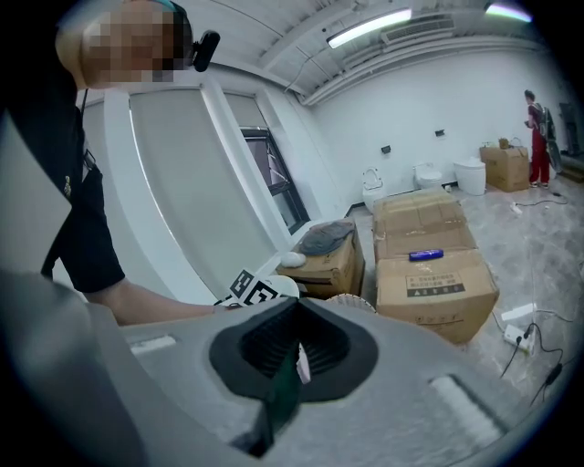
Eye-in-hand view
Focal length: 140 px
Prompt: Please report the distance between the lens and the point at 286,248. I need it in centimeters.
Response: Close to 149.8 cm.

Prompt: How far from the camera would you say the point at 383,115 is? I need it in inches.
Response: Depth: 78.3 in.

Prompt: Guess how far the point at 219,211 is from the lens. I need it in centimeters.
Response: Looks like 115.0 cm.

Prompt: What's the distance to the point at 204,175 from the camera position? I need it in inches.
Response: Close to 42.2 in.

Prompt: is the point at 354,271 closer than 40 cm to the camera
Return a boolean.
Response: false

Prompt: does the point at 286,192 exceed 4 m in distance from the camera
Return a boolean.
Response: false

